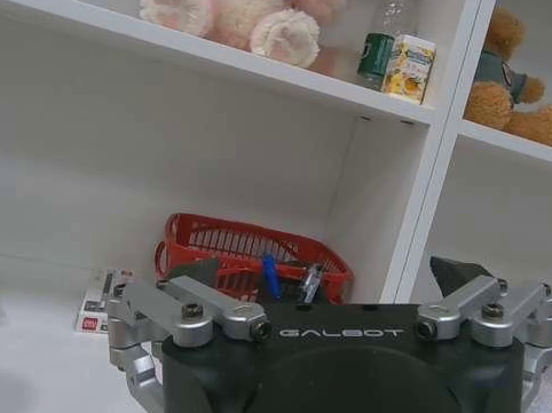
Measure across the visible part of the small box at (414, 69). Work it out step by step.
Actual size ≈ 5.1 cm
Edge pixels: (388, 62), (429, 74)
Apparent size = √((429 − 388)² + (74 − 62)²) = 43 px
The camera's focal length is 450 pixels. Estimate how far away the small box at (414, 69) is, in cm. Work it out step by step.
Depth = focal length × actual size ÷ apparent size = 450 × 5.1 ÷ 43 = 53.4 cm
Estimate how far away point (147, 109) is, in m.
0.66
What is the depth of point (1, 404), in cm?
36.9
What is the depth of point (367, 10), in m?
0.72
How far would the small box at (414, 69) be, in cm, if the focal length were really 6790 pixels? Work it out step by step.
Depth = focal length × actual size ÷ apparent size = 6790 × 5.1 ÷ 43 = 805.3 cm
